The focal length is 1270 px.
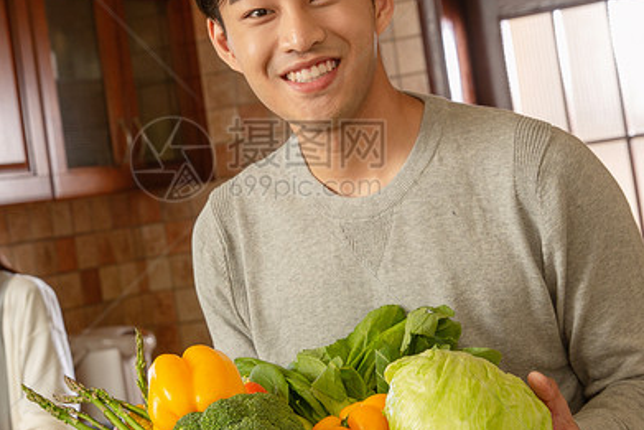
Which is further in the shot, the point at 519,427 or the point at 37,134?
the point at 37,134

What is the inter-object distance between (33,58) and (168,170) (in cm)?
79

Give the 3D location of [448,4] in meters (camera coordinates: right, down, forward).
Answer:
(0.41, -0.69, 4.16)

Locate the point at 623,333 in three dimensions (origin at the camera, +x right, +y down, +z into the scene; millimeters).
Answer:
(284, 111, 1221)

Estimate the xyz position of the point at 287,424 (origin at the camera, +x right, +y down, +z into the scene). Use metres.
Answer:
(-0.03, 0.18, 1.10)

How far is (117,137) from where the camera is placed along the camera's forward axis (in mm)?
4071

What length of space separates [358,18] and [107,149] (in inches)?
113

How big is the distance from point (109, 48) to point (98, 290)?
0.88 m

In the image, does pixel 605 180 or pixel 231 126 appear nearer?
pixel 605 180

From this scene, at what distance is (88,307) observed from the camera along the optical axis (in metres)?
4.36

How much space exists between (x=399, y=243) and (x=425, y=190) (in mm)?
60

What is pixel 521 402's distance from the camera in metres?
1.07

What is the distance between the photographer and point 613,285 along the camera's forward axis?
122cm

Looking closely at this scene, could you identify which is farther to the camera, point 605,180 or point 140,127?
point 140,127

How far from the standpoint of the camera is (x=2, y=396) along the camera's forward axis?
253 centimetres

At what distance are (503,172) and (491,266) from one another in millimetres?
93

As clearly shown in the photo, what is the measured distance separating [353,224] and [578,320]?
0.81 ft

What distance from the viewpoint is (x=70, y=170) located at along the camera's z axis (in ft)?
12.7

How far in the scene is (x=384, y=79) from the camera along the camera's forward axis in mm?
1328

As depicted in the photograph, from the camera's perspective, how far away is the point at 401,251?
1.29m

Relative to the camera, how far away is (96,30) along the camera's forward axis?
4.00 meters
